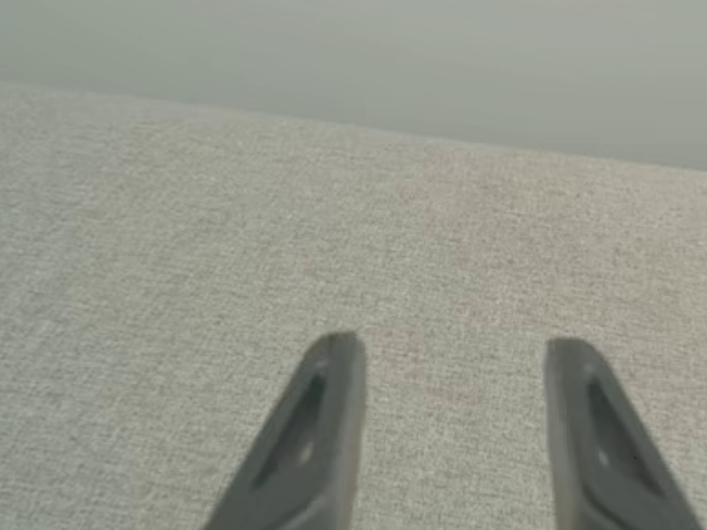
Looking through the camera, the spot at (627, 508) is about 77mm away.
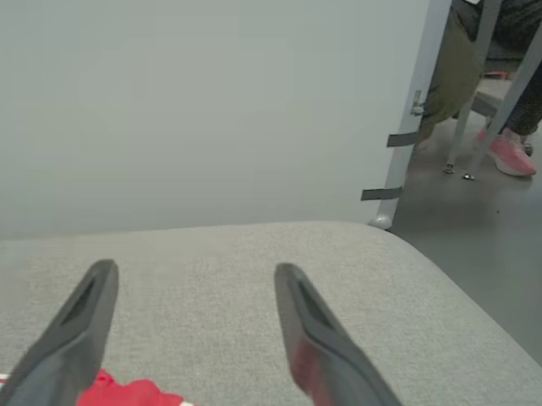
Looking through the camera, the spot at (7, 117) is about 518mm away.
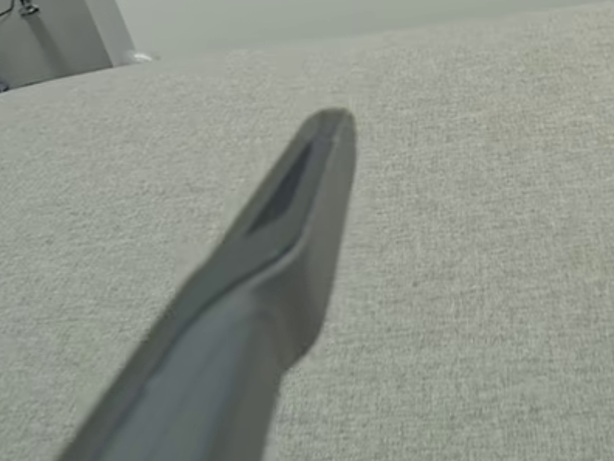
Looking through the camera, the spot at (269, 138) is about 362mm away.
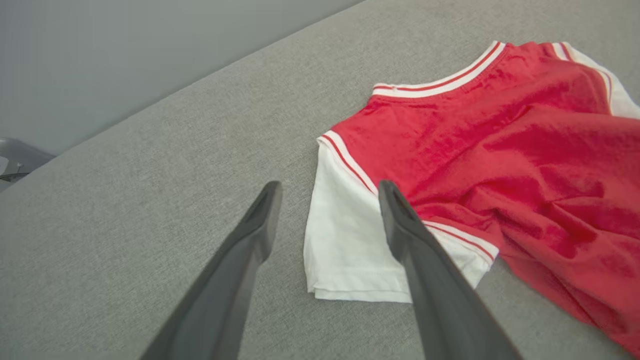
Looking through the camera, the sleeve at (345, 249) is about 195mm away.
